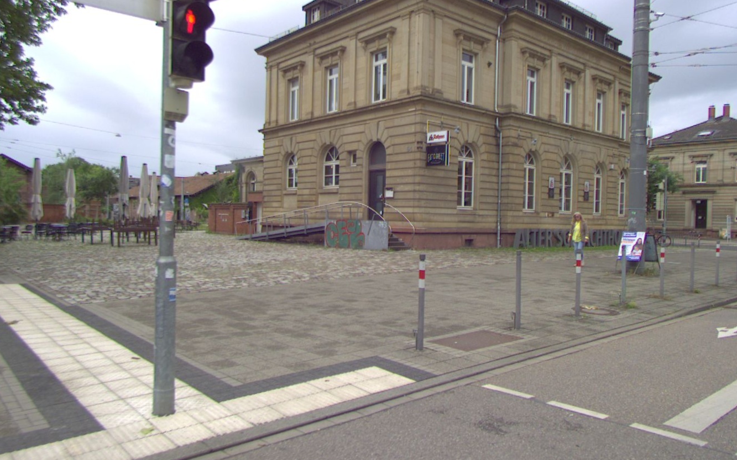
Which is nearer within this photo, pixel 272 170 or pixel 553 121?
pixel 553 121

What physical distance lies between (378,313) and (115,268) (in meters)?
9.72

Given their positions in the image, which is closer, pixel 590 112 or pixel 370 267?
pixel 370 267

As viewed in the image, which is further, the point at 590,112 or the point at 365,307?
the point at 590,112

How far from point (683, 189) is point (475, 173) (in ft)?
147

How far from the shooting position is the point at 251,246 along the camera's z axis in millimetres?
24566

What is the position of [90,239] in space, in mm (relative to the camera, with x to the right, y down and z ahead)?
(-15164, 512, 29403)

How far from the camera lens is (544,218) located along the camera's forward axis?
26.5 metres

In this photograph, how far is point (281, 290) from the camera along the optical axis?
438 inches

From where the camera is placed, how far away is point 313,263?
16.2m

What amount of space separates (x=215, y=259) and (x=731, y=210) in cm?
5608

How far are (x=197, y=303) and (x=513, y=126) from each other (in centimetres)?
1877

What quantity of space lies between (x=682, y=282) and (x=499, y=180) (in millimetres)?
11636

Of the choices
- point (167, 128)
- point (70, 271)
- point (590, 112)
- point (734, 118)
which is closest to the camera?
point (167, 128)

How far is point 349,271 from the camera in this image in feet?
46.6

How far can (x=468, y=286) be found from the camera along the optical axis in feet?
39.5

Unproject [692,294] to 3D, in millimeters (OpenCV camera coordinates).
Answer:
(6831, 1314, 11867)

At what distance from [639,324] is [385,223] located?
12656 mm

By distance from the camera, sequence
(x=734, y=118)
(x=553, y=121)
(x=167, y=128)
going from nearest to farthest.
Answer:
(x=167, y=128) → (x=553, y=121) → (x=734, y=118)

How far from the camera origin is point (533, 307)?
9631 millimetres

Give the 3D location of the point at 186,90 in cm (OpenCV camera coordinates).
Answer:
(-140, -104, 417)

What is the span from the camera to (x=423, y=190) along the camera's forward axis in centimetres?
2177

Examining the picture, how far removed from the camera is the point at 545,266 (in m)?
16.7
